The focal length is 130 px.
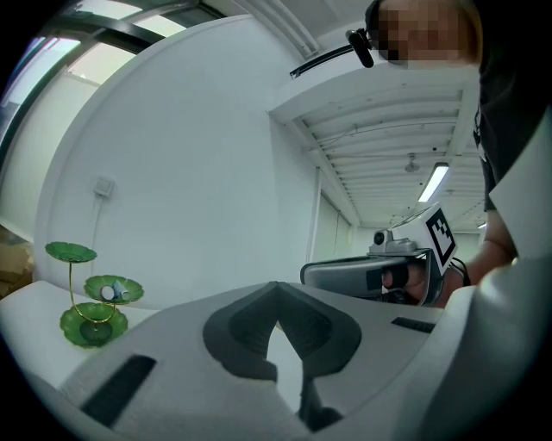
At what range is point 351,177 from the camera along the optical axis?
231.5cm

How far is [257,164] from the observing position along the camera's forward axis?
1030mm

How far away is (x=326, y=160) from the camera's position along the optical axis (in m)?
1.91

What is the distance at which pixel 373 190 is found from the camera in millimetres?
2498

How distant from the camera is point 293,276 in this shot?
1.44m

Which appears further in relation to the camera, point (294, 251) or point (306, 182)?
point (306, 182)

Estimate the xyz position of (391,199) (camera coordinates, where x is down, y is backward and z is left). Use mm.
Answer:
(-469, -2563, -2829)

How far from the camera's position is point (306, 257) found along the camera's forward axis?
5.459 ft

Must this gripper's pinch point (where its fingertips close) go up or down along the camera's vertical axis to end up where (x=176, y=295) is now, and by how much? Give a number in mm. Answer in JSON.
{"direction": "down", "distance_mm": 386}

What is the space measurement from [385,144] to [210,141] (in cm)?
204.5

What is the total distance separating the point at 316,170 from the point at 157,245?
2.05m

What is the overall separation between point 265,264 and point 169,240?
0.76m

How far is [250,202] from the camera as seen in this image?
3.238ft

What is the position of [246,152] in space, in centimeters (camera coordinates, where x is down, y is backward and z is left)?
(-51.4, -94.2, 22.9)

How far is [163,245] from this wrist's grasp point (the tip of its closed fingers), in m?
0.75

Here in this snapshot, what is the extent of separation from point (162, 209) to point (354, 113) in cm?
193.0

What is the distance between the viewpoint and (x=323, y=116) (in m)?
1.28

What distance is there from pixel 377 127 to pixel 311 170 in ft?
3.37

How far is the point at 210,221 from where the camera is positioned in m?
0.76

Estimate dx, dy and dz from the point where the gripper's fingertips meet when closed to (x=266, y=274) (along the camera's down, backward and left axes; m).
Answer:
(0.450, -1.005, 0.086)

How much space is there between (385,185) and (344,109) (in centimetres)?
189.9

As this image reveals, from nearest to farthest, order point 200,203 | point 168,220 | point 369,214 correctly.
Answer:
point 168,220 → point 200,203 → point 369,214

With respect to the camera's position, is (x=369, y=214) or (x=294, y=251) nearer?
(x=294, y=251)

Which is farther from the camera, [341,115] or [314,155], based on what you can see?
[314,155]

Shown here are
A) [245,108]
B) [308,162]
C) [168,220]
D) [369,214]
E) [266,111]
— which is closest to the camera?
[168,220]

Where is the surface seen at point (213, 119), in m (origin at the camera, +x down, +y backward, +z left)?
(-0.689, -0.723, 0.430)

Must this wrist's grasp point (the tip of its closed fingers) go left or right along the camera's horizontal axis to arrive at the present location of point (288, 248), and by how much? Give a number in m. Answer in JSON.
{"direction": "right", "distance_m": 0.129}
